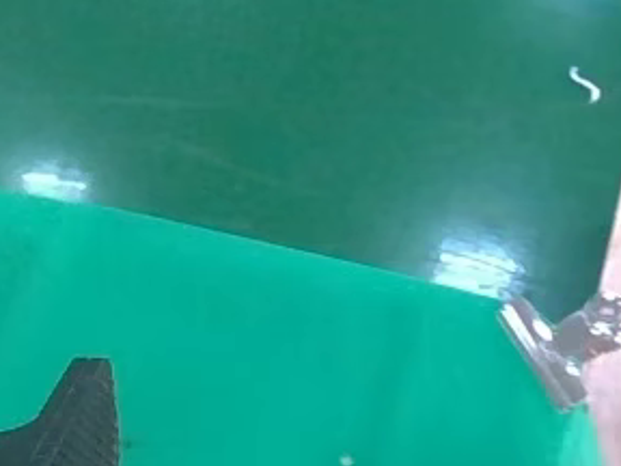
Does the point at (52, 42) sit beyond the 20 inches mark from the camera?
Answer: Yes.
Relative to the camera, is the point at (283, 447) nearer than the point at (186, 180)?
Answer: Yes.
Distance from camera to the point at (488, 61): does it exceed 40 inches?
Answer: No.
